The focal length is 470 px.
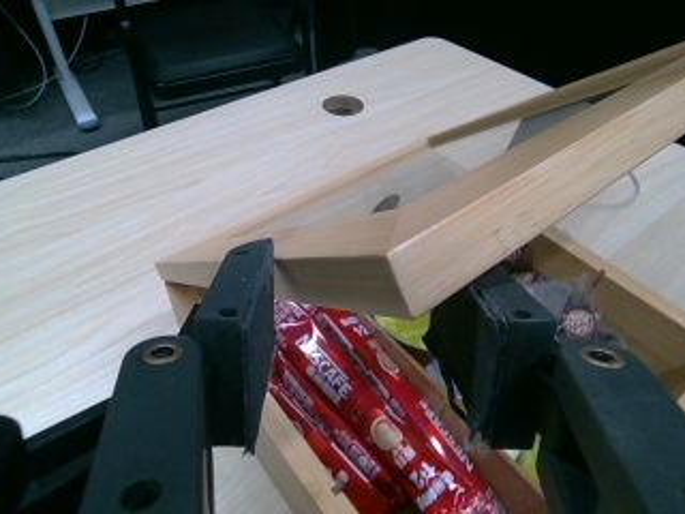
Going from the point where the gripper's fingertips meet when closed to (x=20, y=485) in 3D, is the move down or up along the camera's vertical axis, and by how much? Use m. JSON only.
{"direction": "down", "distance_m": 0.021}

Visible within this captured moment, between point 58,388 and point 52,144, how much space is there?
5.132 ft

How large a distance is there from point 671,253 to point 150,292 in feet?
1.430

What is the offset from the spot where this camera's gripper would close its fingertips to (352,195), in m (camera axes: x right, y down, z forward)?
(0.003, -0.049, 0.203)

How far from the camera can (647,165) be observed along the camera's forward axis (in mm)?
500

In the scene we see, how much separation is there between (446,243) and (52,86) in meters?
2.211

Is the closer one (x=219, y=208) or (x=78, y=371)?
(x=78, y=371)

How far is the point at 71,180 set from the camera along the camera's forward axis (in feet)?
1.443

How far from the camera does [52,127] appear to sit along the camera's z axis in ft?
5.299

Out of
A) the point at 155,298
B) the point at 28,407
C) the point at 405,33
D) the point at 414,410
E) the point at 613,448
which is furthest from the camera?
the point at 405,33

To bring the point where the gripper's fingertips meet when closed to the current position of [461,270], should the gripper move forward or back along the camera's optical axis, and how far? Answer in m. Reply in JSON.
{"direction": "back", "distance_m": 0.036}

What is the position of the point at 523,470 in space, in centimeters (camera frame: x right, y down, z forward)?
(7.9, 9.4, 20.7)

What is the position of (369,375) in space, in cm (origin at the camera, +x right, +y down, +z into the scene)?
(1.3, 6.0, 23.6)

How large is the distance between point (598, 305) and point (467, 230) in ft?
0.873

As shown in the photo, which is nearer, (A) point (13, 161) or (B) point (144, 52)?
(B) point (144, 52)

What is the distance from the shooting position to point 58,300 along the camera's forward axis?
1.122 ft

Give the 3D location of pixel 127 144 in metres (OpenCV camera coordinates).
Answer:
(-0.231, -0.121, 0.485)

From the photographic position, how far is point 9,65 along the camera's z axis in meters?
1.455

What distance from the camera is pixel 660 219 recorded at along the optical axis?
0.442m

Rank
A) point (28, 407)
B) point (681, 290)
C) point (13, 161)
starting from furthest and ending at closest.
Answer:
point (13, 161), point (681, 290), point (28, 407)

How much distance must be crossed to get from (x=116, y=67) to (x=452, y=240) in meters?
2.261

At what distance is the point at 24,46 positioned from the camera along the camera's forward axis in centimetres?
172.3

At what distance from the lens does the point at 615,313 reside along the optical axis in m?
0.295

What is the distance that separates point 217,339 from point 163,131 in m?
0.491

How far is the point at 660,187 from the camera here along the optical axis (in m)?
0.476

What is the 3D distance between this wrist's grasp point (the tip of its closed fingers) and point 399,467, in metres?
0.124

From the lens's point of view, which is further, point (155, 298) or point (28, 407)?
point (155, 298)
